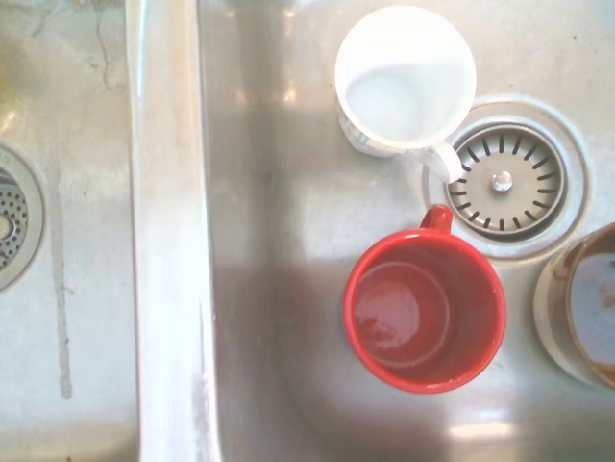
Can you tell how far the red mug is from the camera? Reply in plain English.
The red mug has a depth from the camera of 41.8 centimetres.
